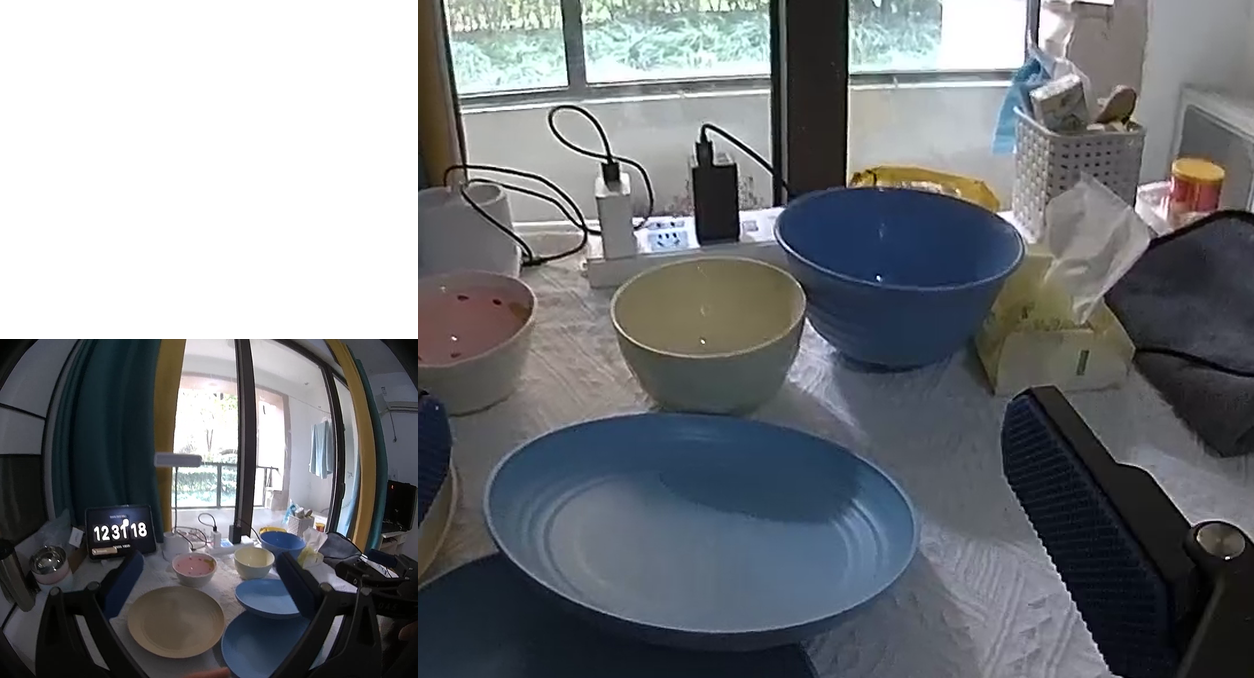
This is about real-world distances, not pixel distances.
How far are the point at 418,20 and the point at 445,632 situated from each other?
19.23 inches

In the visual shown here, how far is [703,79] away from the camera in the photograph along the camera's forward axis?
6.518 feet

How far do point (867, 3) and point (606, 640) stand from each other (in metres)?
2.154

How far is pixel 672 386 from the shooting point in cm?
39.2

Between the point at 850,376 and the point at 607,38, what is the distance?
176.7 centimetres

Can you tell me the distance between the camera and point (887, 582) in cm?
27.5

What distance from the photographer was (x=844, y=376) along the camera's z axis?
0.474 metres

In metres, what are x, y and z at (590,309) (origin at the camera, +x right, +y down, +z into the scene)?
(-0.191, -0.020, 0.530)

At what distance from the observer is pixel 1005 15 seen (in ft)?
7.174

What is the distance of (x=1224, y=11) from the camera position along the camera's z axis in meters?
2.067

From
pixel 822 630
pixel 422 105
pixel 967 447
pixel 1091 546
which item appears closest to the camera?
pixel 1091 546

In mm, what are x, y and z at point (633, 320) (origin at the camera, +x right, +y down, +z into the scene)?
(-127, -10, 435)

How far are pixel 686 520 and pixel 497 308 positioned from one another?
224 mm

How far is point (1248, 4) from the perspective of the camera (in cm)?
205.6

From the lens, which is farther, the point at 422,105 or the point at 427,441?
the point at 422,105

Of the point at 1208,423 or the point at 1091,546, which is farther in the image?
the point at 1208,423

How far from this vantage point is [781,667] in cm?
26.8

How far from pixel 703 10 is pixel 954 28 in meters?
0.866

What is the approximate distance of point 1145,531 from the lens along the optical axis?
8.2 cm

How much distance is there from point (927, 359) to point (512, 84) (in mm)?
1907

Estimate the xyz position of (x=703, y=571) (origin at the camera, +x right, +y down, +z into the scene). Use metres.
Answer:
(-0.058, 0.112, 0.317)

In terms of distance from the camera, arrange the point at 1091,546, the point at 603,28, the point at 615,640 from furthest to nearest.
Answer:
the point at 603,28 → the point at 615,640 → the point at 1091,546

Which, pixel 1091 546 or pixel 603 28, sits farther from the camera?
pixel 603 28
